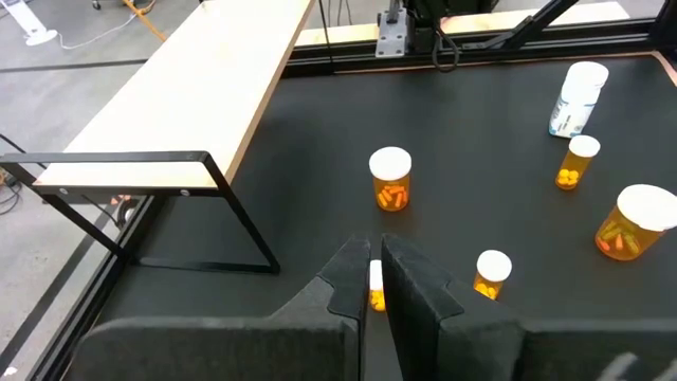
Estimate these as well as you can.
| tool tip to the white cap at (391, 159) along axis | 27.1 centimeters |
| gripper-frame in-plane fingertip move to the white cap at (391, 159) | right by 4.4 centimeters / down by 3.7 centimeters |
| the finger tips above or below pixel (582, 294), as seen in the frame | above |
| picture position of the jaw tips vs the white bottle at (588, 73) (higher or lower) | lower |
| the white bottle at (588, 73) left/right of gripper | right |
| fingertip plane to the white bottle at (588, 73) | 32.0 centimeters |
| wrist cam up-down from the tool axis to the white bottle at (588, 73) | up by 5.3 centimeters |
